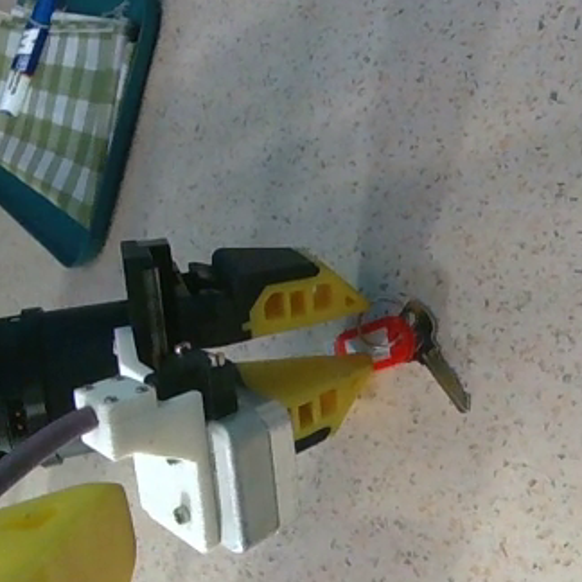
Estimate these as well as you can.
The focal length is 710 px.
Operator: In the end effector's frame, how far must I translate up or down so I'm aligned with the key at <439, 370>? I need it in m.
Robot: Move the gripper 0.099 m down.
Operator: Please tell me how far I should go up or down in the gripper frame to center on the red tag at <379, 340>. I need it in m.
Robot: Go 0.097 m down.
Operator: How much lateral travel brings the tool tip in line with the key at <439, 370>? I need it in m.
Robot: It comes to 0.025 m right.
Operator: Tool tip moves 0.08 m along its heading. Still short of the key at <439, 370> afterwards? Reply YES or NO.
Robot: YES
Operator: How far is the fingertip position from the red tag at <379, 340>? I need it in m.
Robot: 0.214 m, roughly.
